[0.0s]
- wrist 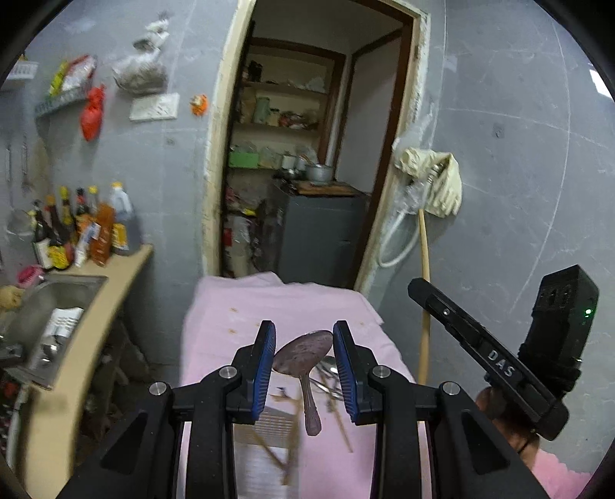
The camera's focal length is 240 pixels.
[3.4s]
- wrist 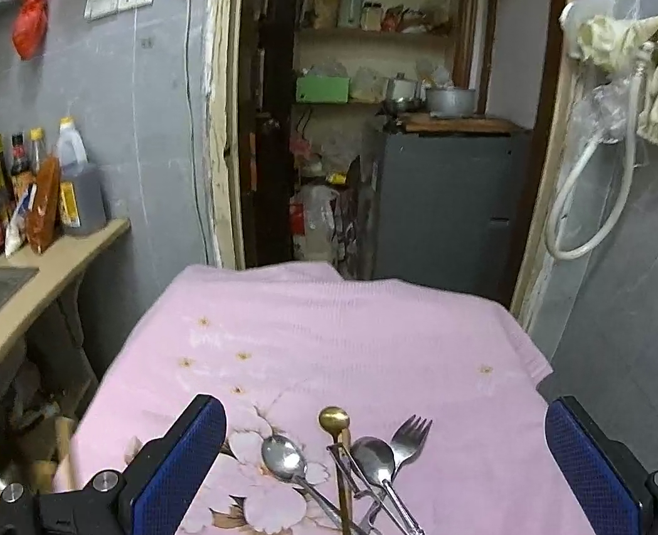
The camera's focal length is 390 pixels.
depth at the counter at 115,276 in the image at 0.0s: 0.559 metres
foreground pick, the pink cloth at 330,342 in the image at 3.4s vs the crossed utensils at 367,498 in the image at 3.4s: The crossed utensils
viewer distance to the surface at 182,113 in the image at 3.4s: 0.686 metres
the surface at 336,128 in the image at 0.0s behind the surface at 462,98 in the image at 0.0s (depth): 1.166 metres
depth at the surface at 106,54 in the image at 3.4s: 0.616 metres
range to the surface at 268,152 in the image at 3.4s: 1.498 metres
